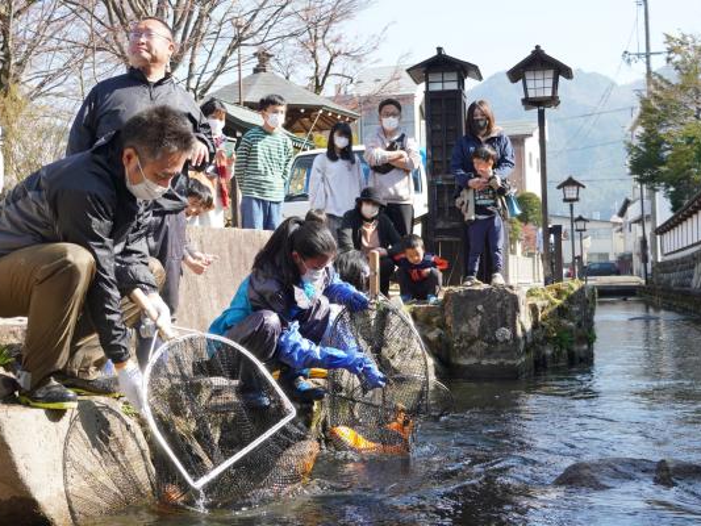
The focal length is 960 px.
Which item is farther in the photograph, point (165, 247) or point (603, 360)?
point (603, 360)

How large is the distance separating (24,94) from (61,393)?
48.9 ft

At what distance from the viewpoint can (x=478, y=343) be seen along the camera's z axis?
29.8ft

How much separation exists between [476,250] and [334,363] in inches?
169

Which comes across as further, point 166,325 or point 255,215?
point 255,215

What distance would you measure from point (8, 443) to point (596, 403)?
17.3 ft

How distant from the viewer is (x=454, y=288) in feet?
29.9

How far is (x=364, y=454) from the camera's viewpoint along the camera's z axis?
5.39 metres

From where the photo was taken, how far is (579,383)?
9042 mm

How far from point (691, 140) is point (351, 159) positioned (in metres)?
28.3

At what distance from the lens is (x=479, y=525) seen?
4015mm

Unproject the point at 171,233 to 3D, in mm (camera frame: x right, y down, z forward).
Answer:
(-937, -155, 5018)

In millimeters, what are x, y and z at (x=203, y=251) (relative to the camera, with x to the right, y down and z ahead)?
(-1059, -80, 6885)

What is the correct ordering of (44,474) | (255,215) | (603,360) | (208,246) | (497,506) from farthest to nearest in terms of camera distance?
(603,360) > (255,215) > (208,246) > (497,506) > (44,474)

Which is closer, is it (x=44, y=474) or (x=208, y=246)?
(x=44, y=474)

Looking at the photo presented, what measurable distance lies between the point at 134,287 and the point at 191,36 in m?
13.8

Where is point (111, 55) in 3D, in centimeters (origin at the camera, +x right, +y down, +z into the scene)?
(-427, -370, 1710)

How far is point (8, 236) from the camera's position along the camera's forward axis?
156 inches

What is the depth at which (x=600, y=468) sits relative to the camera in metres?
4.74

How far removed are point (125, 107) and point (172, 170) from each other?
4.25 ft

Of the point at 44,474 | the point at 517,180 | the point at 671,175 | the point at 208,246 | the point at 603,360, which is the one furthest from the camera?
the point at 517,180

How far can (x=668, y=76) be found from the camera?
41597 mm

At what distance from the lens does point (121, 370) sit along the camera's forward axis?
152 inches
